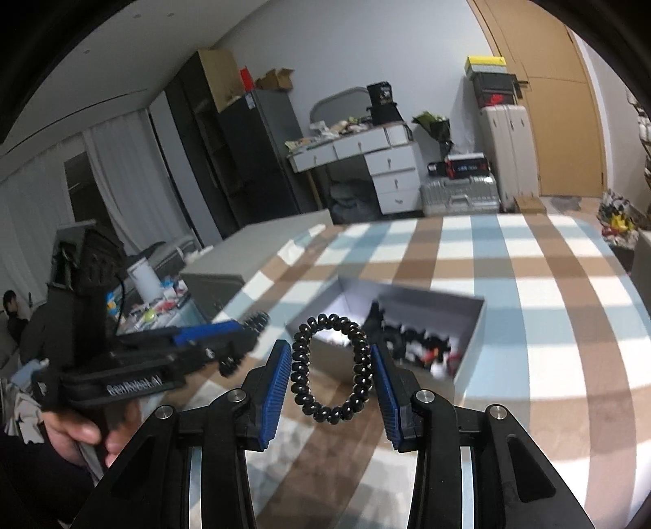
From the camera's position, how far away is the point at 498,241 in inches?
14.61

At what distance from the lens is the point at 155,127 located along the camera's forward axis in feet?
7.063

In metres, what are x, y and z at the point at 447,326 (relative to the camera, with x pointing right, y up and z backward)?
(0.120, -0.045, -0.239)

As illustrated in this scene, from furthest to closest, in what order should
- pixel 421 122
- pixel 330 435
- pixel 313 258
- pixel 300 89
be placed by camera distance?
pixel 300 89
pixel 421 122
pixel 313 258
pixel 330 435

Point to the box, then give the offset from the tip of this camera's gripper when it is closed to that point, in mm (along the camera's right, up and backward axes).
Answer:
(472, 346), offset (104, -11, -34)

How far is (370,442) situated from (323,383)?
90 mm

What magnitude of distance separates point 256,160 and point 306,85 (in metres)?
0.877

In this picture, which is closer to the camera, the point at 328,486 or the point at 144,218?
the point at 328,486

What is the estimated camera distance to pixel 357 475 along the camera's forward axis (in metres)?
0.157

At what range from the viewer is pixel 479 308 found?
20.0 cm

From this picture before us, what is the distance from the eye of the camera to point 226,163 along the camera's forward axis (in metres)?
2.192

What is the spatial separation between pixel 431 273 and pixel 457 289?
63mm

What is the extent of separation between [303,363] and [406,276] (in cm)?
30.0

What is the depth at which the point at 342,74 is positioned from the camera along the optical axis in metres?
1.593

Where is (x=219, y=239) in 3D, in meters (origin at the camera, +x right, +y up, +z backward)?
(-1.400, 0.532, -2.862)

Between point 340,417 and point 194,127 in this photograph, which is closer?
point 340,417

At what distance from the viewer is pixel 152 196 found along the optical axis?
256.6cm

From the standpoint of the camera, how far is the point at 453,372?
0.682 ft
